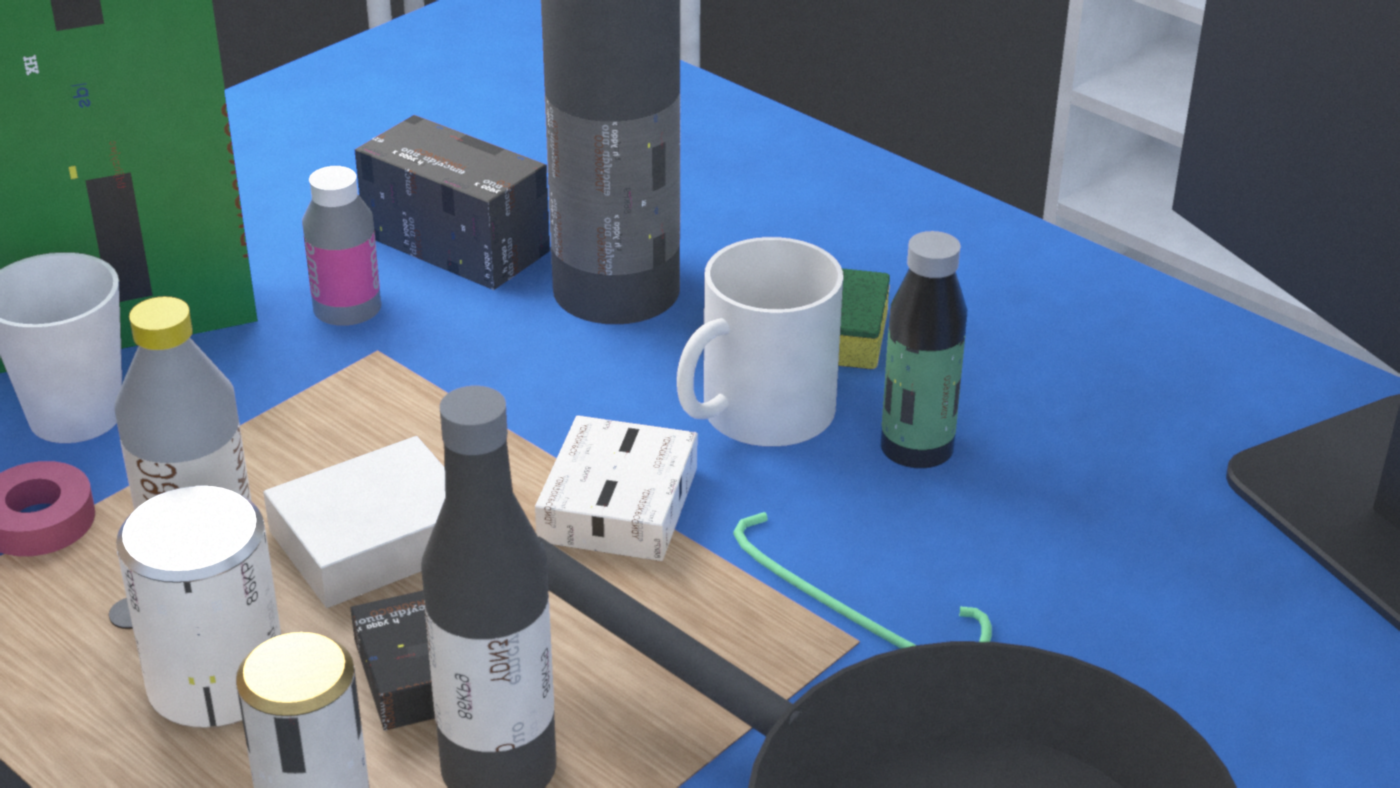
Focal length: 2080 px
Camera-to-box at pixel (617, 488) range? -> 1.21 metres
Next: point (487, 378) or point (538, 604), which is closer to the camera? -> Point (538, 604)
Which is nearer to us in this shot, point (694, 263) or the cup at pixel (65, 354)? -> The cup at pixel (65, 354)
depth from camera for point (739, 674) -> 1.06 metres
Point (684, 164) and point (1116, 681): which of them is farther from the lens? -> Point (684, 164)
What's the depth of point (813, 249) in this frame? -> 1.30 metres
